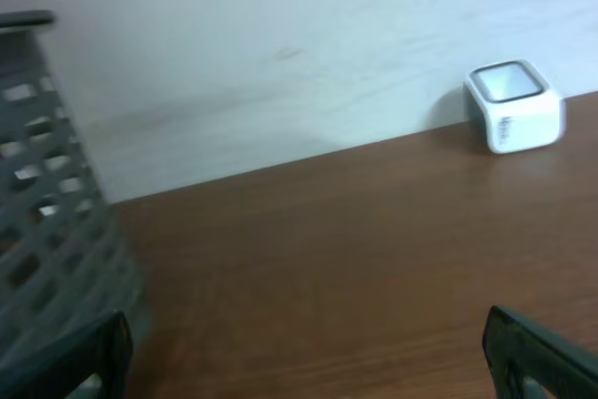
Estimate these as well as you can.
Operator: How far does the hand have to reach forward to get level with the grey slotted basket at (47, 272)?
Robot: 12.3 cm
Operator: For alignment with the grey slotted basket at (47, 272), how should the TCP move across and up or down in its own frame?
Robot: left: 17.7 cm, down: 7.6 cm
